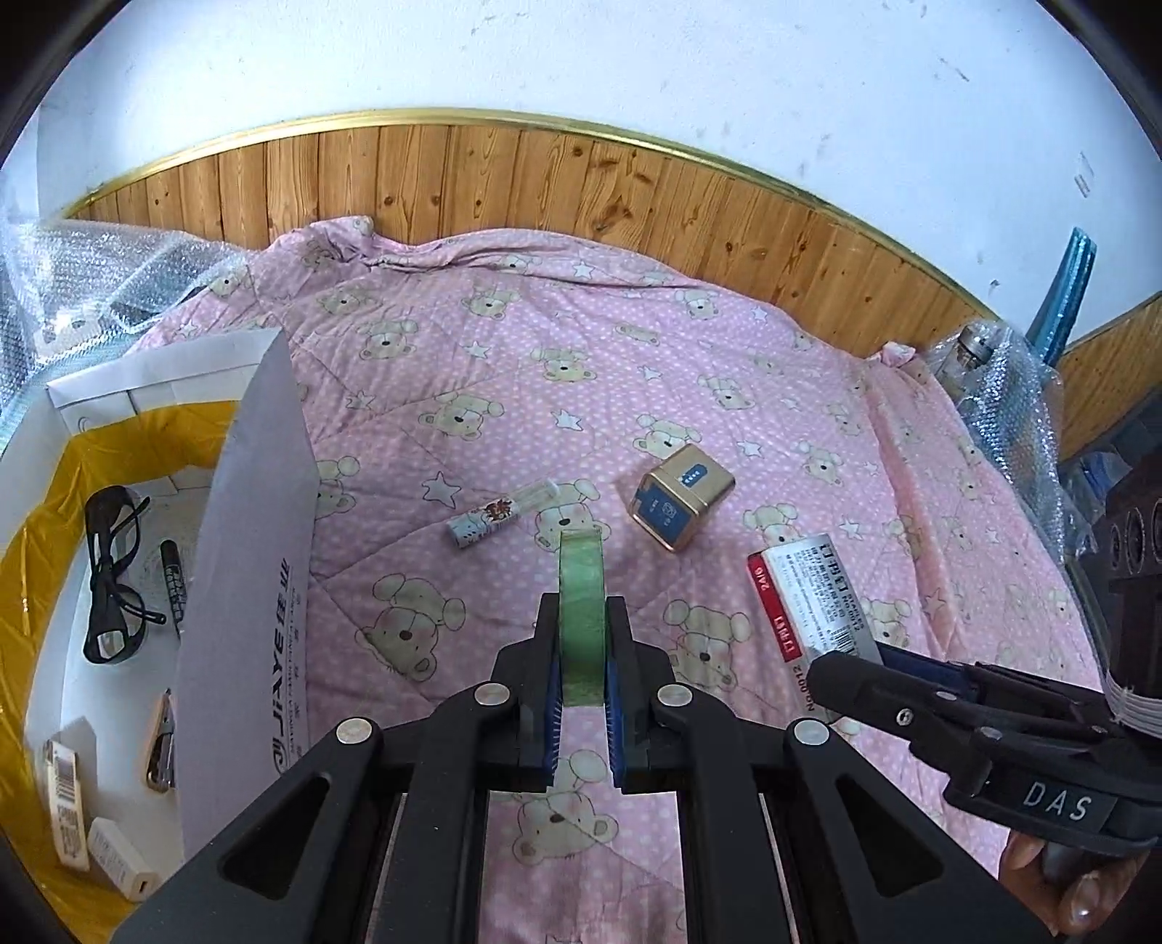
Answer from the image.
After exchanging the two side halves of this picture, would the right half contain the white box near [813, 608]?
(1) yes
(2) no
2

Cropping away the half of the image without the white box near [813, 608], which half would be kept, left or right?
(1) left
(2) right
2

